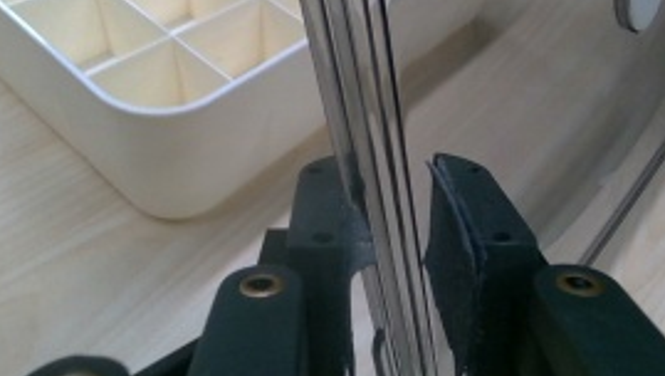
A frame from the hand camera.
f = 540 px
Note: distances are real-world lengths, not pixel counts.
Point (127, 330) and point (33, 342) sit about 1.3in from each other.
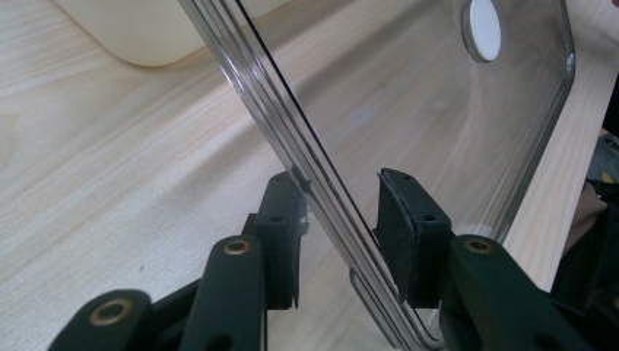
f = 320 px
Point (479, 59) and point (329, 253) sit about 8.6in from each other.
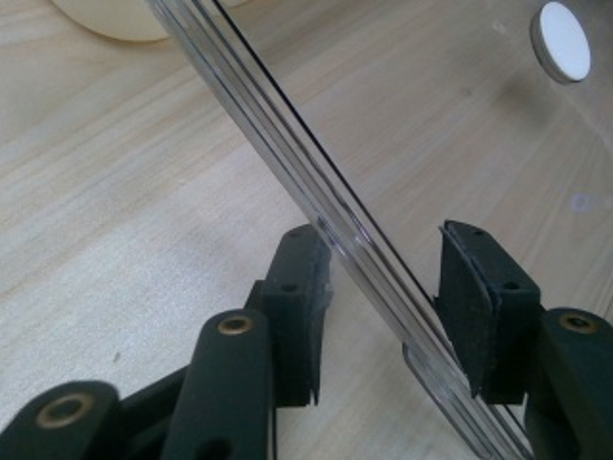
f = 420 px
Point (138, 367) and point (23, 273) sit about 1.5in from each other.
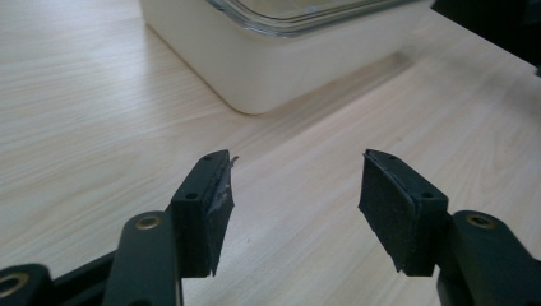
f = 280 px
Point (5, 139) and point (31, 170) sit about 1.2in from each other.
